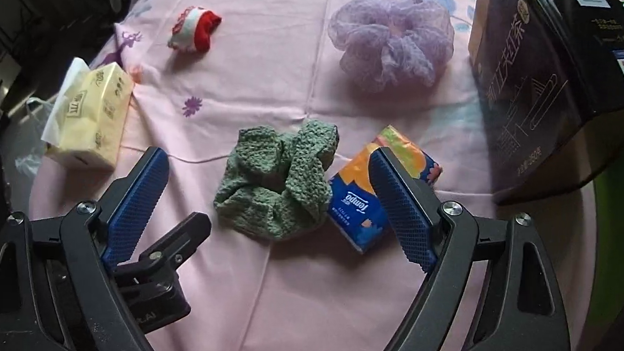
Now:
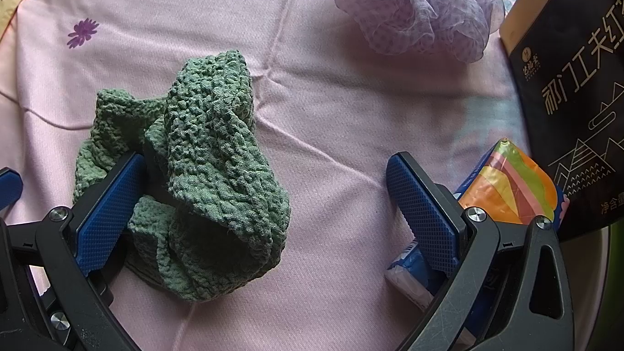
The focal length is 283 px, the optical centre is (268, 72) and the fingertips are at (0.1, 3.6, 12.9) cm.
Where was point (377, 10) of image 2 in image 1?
[362, 68]
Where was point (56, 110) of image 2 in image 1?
[187, 153]
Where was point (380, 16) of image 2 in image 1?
[364, 72]
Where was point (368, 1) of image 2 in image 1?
[357, 64]
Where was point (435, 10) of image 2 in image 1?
[397, 61]
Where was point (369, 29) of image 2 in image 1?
[360, 80]
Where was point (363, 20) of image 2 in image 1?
[355, 76]
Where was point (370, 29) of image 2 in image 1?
[360, 80]
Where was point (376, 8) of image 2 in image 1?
[362, 67]
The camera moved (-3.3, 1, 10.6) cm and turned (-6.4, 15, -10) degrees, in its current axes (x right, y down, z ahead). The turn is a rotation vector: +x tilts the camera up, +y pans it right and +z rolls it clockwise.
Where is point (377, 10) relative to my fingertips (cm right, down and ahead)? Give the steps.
Match in image 1: (362, 68)
Lens distortion: small
Corrected for the turn = (362, 68) rotated by (6.4, -15, 10) degrees = (287, 47)
Disparity in x = 287 − 377 = -90 px
Pixels from centre = 287 − 268 = 19 px
Depth = (focal length × move right − pixels from centre × move ahead) ÷ disparity = (283 × (-3.3) − 19 × 10.6) ÷ (-90) = (-933.9 − 201.4) ÷ (-90) = -1135.3 ÷ (-90) = 12.6 cm
Right of the camera ≈ 5.2 cm
Down from the camera ≈ -3.0 cm
Offset = (right, down, depth) − fingertips = (5.2, -3.0, 12.6) − (0.1, 3.6, 12.9) = (5.1, -6.6, -0.3) cm
Between the fingers? no
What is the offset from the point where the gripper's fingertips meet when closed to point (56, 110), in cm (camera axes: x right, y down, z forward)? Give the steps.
Match in image 1: (187, 153)
Lens distortion: too large to triangulate
Depth ≈ 12.0 cm
Right of the camera ≈ -11.4 cm
Down from the camera ≈ 2.0 cm
Offset = (right, down, depth) − fingertips = (-11.4, 2.0, 12.0) − (0.1, 3.6, 12.9) = (-11.5, -1.6, -0.9) cm
Between the fingers? no
